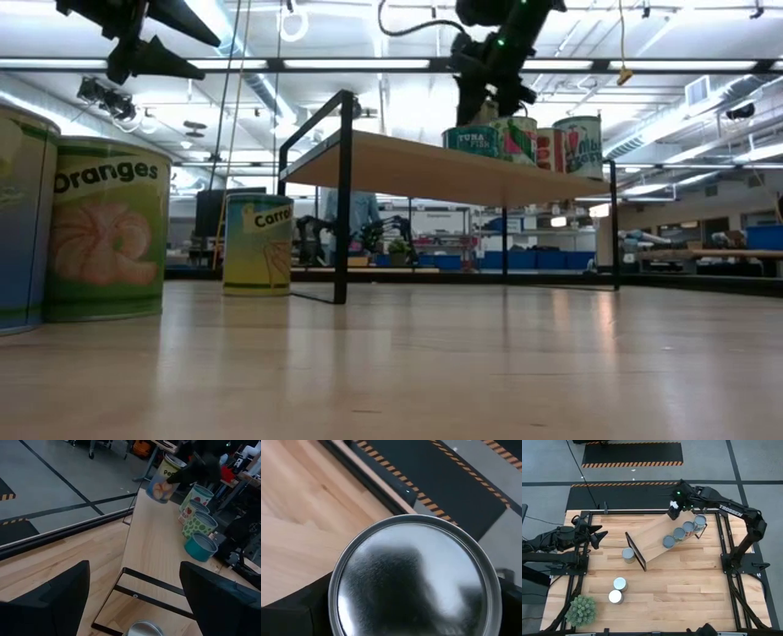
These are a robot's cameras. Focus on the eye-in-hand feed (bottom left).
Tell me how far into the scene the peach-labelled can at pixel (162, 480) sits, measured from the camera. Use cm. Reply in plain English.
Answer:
From where the picture was taken, the peach-labelled can at pixel (162, 480) is about 43 centimeters away.
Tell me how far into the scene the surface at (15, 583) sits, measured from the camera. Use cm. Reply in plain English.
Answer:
From where the picture was taken, the surface at (15, 583) is about 34 centimeters away.
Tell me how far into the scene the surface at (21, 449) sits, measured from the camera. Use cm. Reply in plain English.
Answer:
From where the picture was taken, the surface at (21, 449) is about 265 centimeters away.
